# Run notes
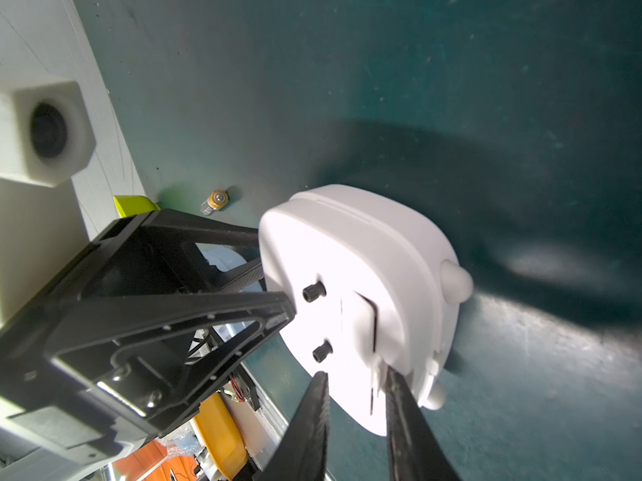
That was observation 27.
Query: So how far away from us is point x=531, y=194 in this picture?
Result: 7.4 cm
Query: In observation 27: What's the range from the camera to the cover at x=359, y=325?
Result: 10.1 cm
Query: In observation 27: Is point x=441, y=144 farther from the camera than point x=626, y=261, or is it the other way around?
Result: point x=441, y=144
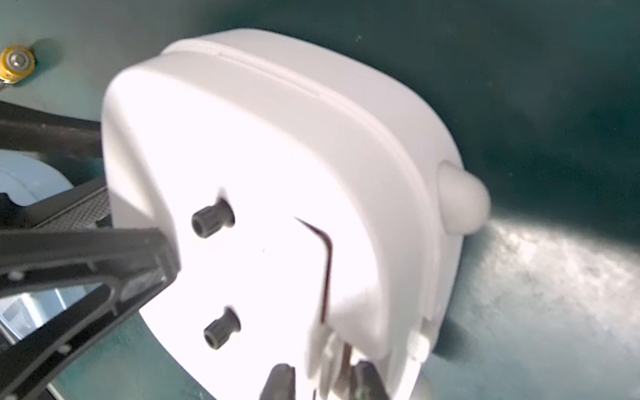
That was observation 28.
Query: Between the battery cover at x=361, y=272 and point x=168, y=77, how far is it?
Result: 6.0 cm
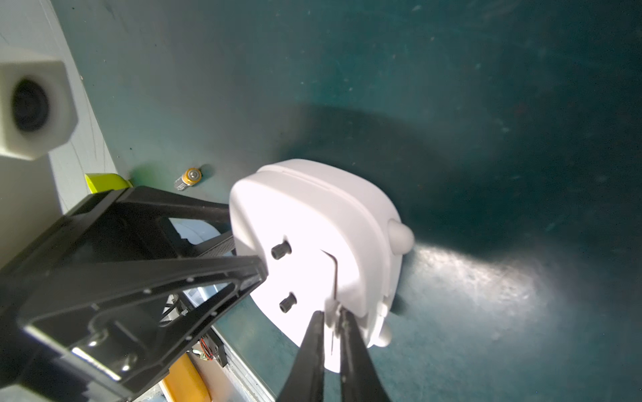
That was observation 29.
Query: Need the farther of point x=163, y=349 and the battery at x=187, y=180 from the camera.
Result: the battery at x=187, y=180
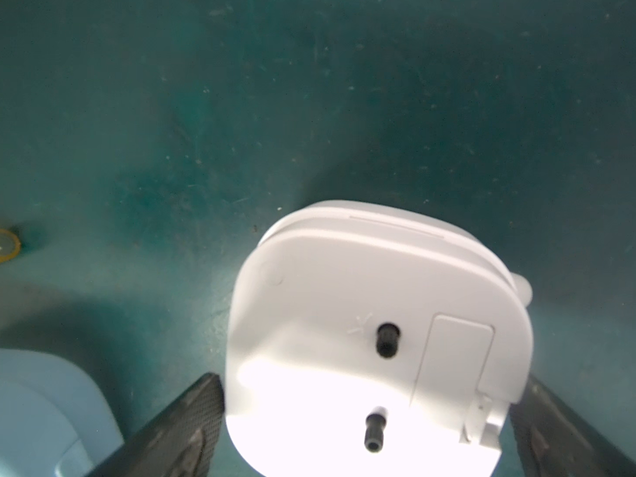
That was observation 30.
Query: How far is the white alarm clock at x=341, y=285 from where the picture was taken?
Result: 8.3 cm
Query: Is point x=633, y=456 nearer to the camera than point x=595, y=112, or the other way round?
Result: point x=595, y=112
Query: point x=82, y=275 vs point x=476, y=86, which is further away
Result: point x=82, y=275
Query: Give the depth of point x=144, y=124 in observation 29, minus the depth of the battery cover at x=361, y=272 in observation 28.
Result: 19.7 cm
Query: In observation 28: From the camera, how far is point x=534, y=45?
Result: 9.3 cm
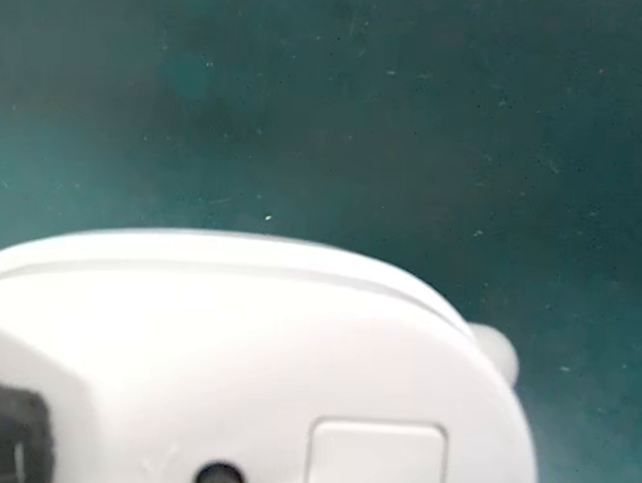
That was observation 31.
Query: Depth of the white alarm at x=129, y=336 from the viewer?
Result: 7.5 cm
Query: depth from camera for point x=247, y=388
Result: 7.8 cm
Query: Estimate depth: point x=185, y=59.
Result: 20.9 cm
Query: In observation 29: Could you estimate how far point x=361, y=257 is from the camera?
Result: 8.8 cm
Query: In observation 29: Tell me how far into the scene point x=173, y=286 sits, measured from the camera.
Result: 10.7 cm
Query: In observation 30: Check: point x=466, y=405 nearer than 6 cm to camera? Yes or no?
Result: no
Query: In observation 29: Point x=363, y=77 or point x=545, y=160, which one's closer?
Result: point x=545, y=160
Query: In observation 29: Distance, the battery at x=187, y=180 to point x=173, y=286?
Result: 15.4 cm
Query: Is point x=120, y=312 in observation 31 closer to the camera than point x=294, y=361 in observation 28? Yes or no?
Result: yes
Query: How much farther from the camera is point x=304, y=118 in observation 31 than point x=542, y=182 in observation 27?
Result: 13.0 cm
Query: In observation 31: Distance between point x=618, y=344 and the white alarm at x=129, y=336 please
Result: 14.5 cm
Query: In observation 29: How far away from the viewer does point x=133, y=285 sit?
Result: 9.4 cm
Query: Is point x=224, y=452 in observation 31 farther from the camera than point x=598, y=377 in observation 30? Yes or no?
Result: no
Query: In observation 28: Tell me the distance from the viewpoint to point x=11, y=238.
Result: 11.2 cm
